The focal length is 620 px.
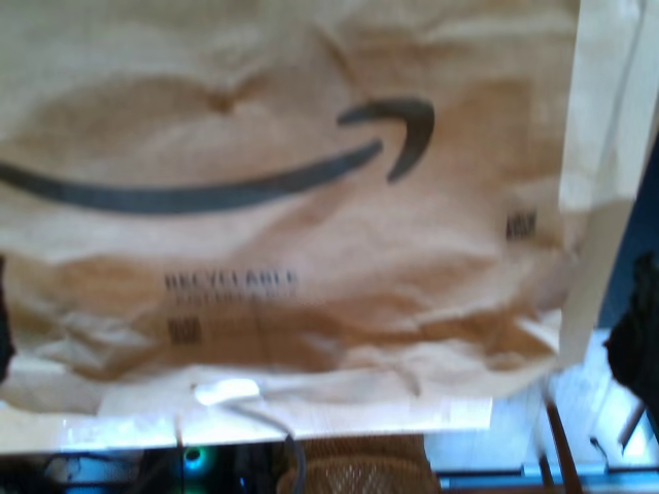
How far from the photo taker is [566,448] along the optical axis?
2.008 m

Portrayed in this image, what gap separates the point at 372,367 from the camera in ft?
1.537

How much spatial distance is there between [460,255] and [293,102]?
0.150m

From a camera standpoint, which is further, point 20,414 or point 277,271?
point 20,414

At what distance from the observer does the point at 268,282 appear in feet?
1.427

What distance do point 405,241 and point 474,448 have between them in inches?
80.53

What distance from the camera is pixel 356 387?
19.25 inches

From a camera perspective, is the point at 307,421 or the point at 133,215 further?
the point at 307,421

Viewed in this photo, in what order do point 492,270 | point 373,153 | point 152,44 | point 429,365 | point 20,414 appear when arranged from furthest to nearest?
point 20,414, point 429,365, point 492,270, point 373,153, point 152,44

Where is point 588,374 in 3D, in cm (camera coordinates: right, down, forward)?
(79.8, 37.5, 193.0)

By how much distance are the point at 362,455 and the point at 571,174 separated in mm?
1312

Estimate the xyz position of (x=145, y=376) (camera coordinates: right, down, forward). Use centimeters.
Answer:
(-14.2, 9.8, 49.3)

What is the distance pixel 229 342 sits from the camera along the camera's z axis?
0.473 meters

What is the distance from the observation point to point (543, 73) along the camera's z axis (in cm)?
33.5

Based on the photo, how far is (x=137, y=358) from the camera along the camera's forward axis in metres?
0.483

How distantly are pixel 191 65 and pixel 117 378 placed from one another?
0.901ft

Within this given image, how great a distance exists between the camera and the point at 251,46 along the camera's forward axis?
32.1cm

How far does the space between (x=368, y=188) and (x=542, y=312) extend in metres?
0.155

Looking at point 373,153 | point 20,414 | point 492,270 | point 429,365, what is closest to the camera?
point 373,153

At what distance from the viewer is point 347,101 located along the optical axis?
345 millimetres

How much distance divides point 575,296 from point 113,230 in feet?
1.023

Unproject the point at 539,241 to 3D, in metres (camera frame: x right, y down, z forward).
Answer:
(0.135, -0.006, 0.399)

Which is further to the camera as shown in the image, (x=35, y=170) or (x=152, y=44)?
(x=35, y=170)
